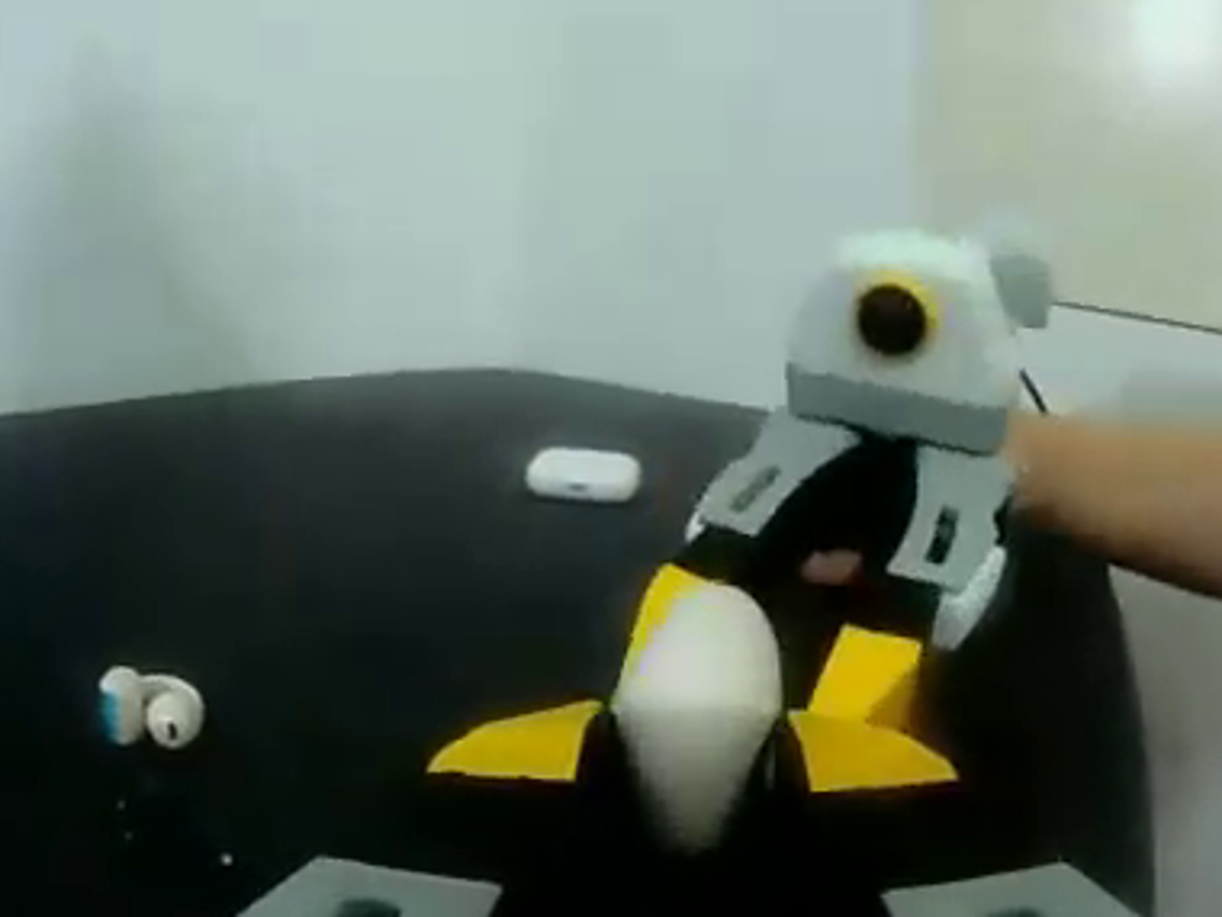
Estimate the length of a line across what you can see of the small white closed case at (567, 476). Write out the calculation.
Actual span ≈ 6.1 cm
Edge pixels: (525, 476), (641, 476)
Apparent span = 641 - 525 = 116 px
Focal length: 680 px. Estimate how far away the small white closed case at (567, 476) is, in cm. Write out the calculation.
Distance = focal length * actual span / apparent span = 680 * 6.1 / 116 = 35.8 cm
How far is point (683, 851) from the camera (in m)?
0.101
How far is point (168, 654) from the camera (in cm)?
14.1
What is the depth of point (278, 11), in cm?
47.9
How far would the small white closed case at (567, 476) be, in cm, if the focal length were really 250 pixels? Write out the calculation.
Distance = focal length * actual span / apparent span = 250 * 6.1 / 116 = 13.1 cm
